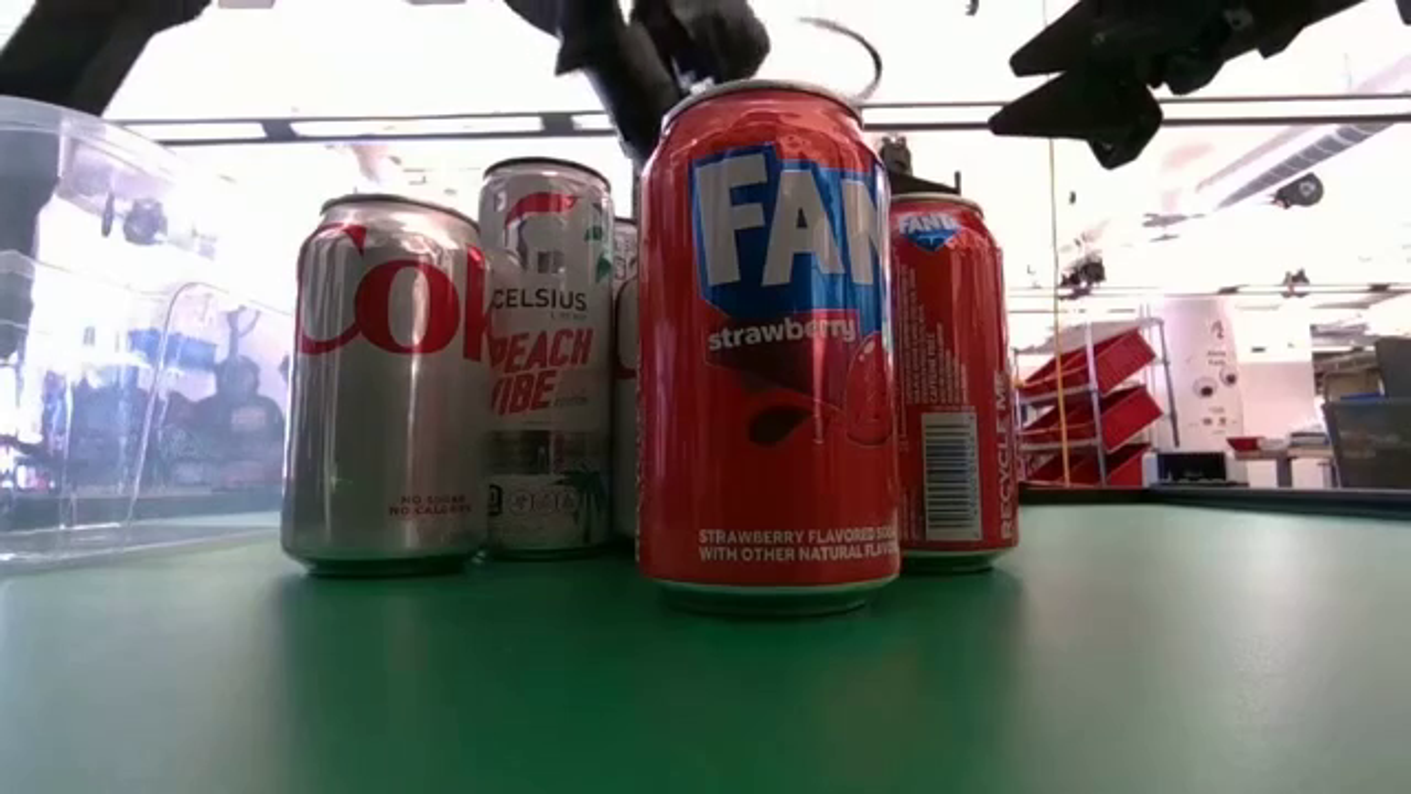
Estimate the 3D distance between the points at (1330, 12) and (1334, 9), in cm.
0.2
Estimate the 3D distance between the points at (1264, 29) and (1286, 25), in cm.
1.3
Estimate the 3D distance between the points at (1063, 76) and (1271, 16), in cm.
9.2
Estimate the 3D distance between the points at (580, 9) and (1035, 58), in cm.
30.3
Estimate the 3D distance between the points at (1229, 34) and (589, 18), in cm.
37.9
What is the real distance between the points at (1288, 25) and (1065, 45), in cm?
11.8
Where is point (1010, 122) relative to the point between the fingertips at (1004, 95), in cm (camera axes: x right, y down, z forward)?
1.3, 0.5, 2.2
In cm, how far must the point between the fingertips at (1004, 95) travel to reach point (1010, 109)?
2.7
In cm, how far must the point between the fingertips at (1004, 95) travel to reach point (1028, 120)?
3.1
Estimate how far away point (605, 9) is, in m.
0.501
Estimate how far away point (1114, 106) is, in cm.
39.7
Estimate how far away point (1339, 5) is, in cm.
35.3
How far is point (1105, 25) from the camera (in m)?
0.334
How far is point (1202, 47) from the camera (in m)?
0.365
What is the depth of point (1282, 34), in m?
0.360
